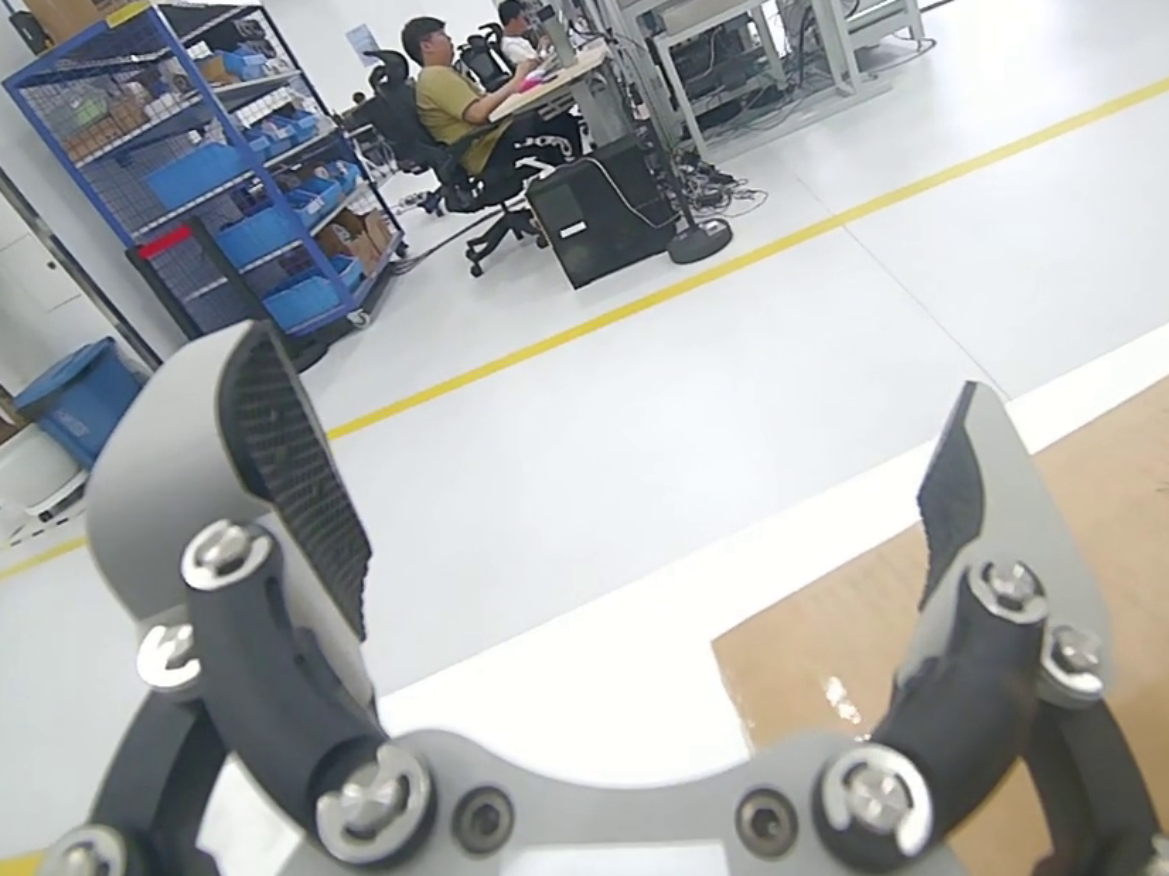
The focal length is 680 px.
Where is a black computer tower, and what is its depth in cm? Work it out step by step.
Position in the image: (602, 207)
Opposite edges: (547, 241), (659, 185)
Size in the image = √((659 - 547)² + (241 - 185)²) = 125 px
Real size ≈ 49.3 cm
Distance from the camera = focal length × real size / size in the image = 680 × 49.3 / 125 = 268.2 cm
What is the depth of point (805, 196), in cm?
260.4
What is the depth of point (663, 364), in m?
2.034
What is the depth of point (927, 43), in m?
3.549
